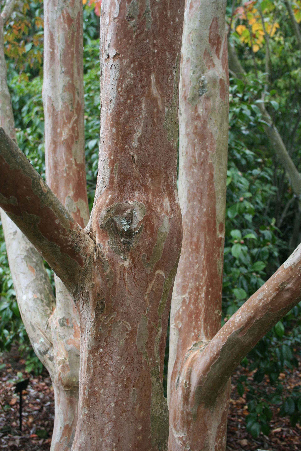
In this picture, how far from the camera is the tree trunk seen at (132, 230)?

about 848 mm

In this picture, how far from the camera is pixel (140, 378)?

about 847 mm

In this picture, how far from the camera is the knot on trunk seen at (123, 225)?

about 849 mm

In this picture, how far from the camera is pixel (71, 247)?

about 817 mm

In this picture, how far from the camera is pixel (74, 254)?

about 821 mm

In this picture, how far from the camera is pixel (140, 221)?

about 847 mm

